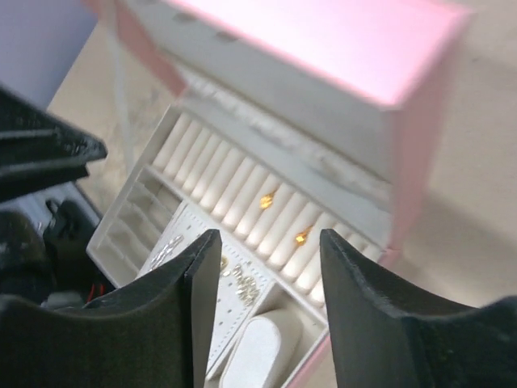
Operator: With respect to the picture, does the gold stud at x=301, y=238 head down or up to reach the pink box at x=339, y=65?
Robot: up
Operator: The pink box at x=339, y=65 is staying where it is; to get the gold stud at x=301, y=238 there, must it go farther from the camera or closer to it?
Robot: closer
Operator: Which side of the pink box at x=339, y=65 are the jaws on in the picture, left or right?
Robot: left
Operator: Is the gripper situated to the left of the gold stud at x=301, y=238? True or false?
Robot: true
